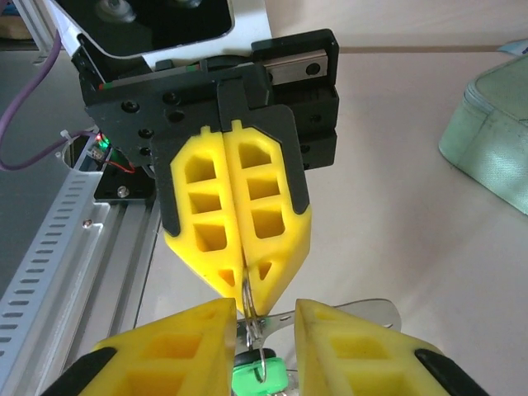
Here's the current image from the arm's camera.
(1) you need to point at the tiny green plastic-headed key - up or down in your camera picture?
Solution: Down
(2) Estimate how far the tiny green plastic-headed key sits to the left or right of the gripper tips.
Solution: Left 0.7 centimeters
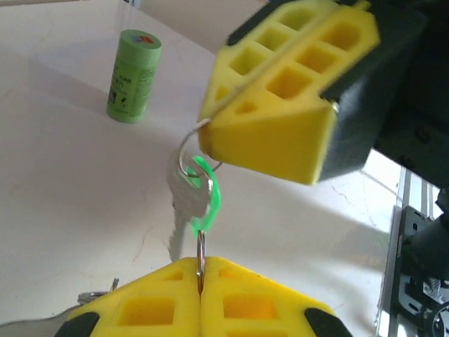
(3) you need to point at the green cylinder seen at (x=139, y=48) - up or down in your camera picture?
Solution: Up
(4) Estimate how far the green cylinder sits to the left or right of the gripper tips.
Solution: Left 6.7 centimeters
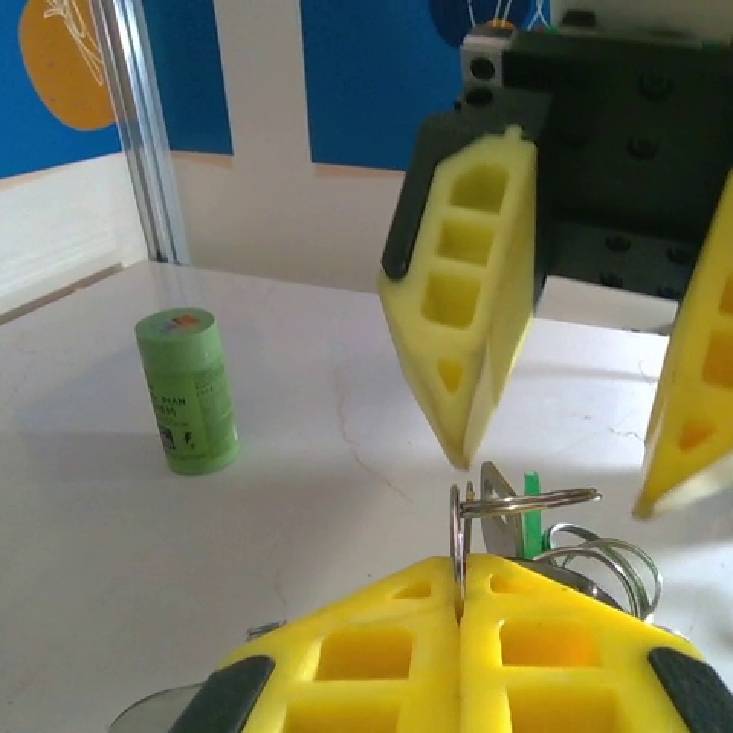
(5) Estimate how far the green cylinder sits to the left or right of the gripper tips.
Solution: Left 17.1 centimeters
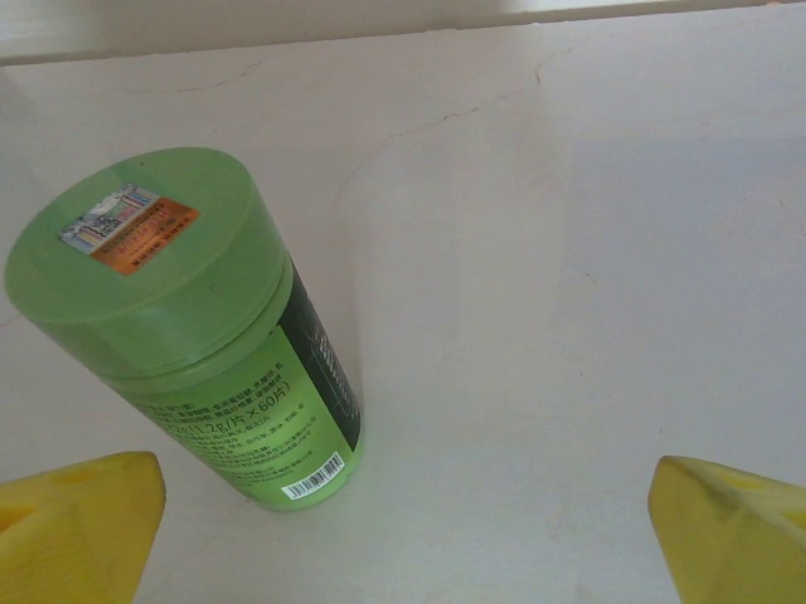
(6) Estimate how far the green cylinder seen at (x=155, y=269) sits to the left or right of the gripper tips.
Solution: Left 4.3 centimeters
